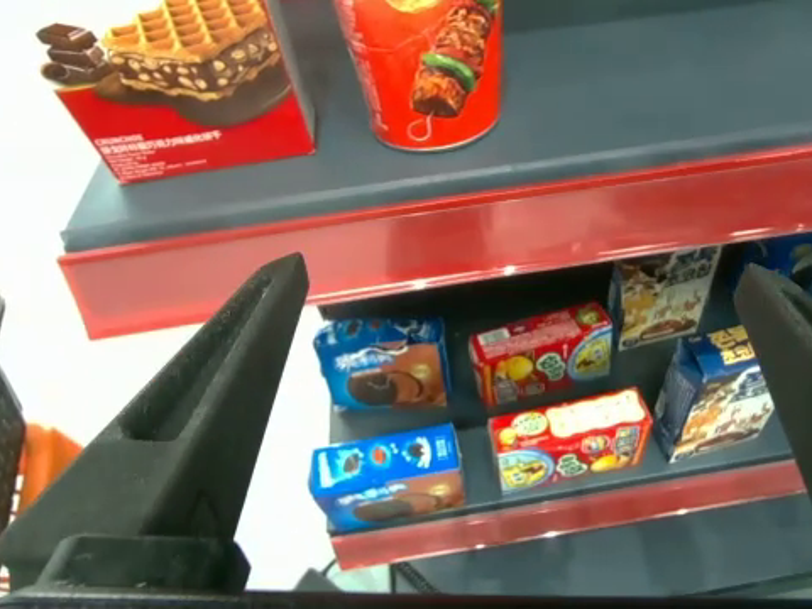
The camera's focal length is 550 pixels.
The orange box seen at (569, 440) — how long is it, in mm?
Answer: 151 millimetres
